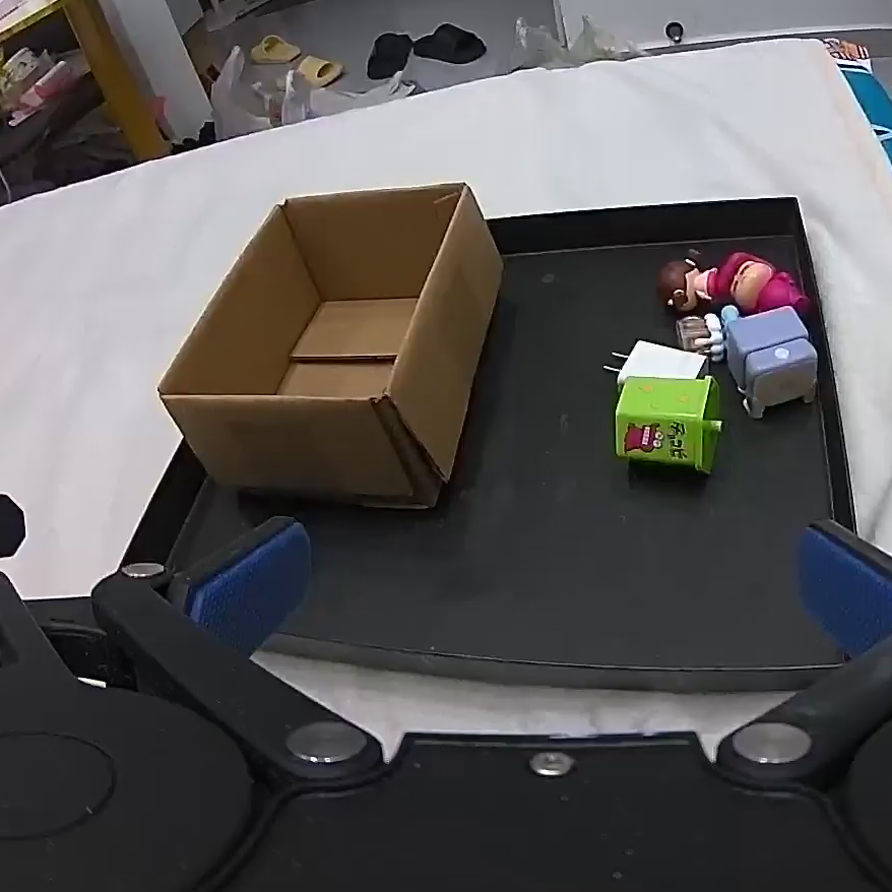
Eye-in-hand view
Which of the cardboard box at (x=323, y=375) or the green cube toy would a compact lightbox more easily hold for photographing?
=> the green cube toy
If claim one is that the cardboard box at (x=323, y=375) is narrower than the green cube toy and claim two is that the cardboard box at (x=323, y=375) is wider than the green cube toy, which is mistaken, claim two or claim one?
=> claim one
